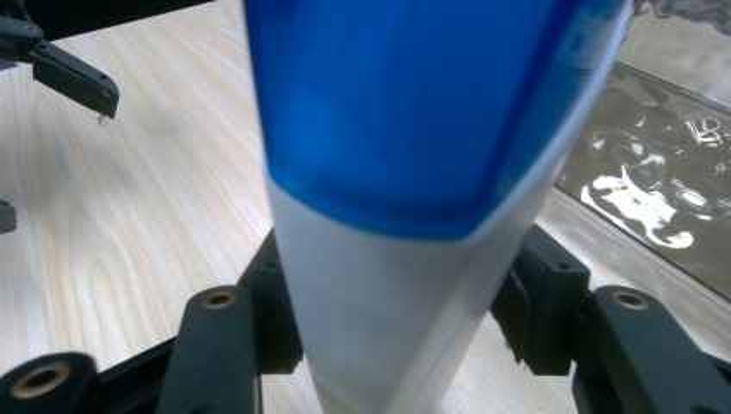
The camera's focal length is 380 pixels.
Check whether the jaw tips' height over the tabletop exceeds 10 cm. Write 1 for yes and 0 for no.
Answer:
0
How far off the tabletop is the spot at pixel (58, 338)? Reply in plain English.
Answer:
It's 0.0 cm up.
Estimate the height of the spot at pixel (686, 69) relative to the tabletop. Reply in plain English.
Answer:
It's 2.0 cm up.
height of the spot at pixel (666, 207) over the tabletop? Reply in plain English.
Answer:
It's 2.9 cm up.
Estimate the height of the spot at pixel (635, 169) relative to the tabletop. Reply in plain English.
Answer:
It's 3.8 cm up.
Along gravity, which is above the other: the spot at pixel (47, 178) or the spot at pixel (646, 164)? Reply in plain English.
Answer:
The spot at pixel (646, 164) is higher.
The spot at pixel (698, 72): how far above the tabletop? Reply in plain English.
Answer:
Its height is 2.1 cm.
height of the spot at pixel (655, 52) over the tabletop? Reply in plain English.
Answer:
Its height is 2.4 cm.
